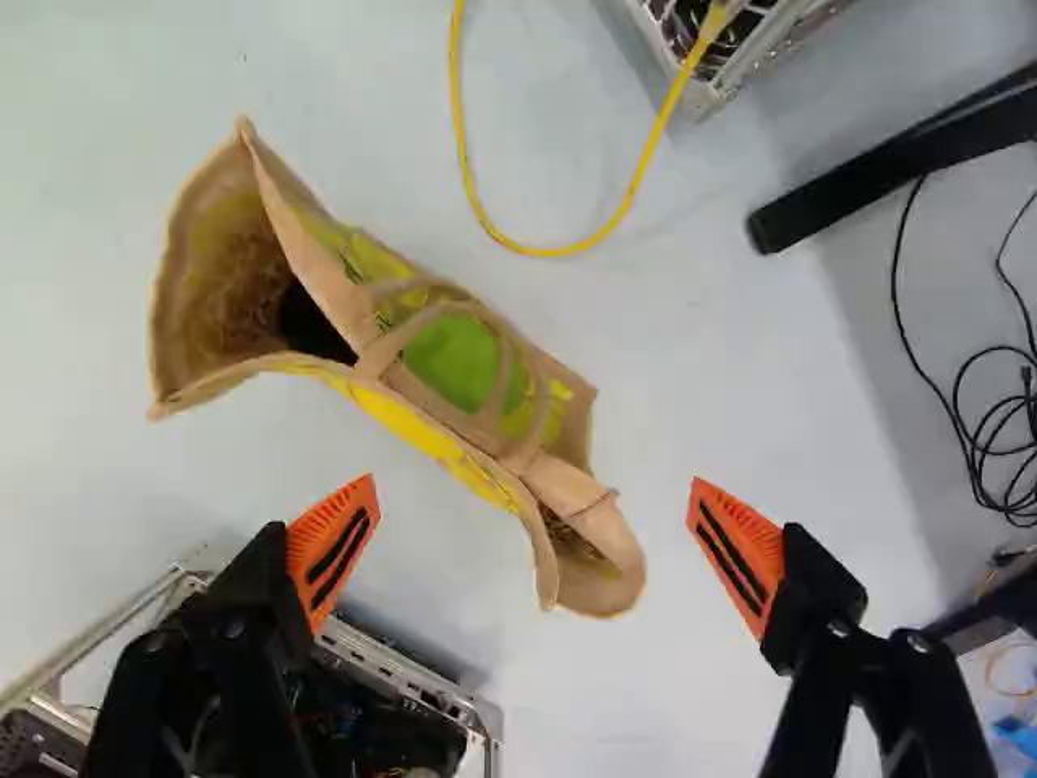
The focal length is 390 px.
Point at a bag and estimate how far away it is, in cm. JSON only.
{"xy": [268, 284], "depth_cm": 42.6}
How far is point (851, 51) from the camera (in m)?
0.539
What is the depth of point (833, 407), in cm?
64.4
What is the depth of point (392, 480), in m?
0.618
